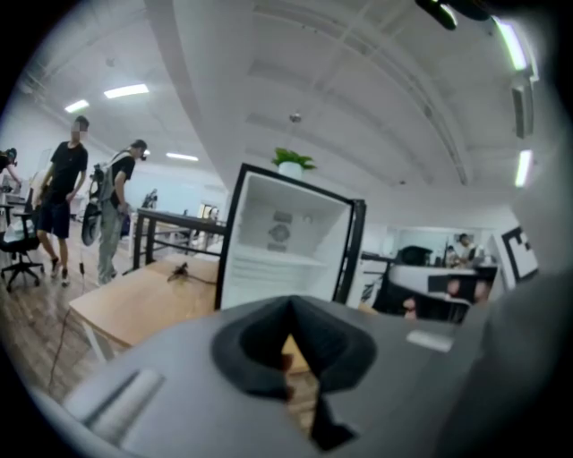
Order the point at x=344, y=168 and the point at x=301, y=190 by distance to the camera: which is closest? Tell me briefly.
The point at x=301, y=190, I think.
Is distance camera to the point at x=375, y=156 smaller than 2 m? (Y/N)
N
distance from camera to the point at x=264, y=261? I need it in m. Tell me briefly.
It's about 0.57 m away.
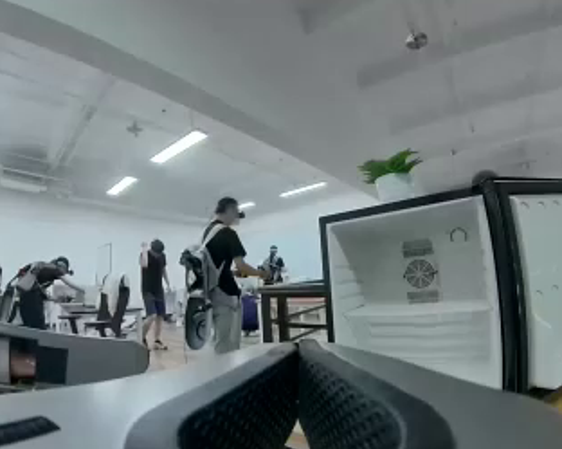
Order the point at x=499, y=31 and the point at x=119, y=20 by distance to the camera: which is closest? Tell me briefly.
The point at x=119, y=20, I think.
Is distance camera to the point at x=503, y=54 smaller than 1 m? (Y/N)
N
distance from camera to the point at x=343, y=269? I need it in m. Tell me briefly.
It's about 0.71 m away.
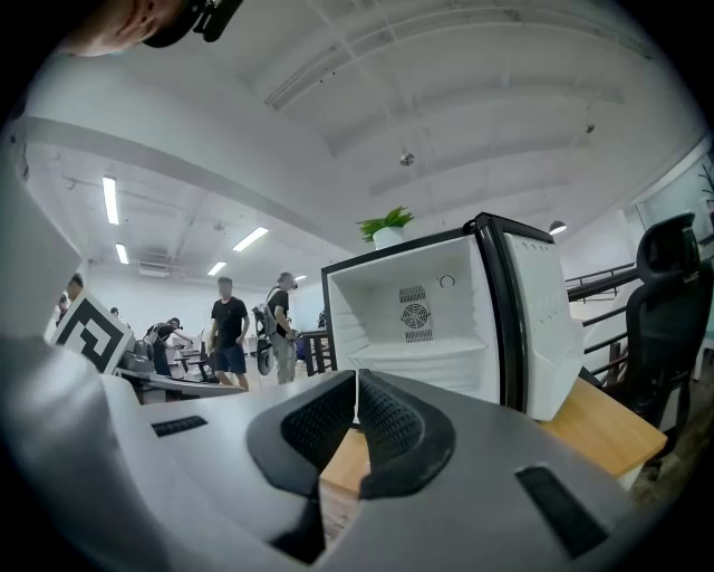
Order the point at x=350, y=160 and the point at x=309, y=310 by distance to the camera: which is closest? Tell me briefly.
The point at x=350, y=160, I think.
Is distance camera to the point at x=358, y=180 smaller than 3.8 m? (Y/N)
Y
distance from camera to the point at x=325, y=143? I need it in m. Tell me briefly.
It's about 2.01 m away.
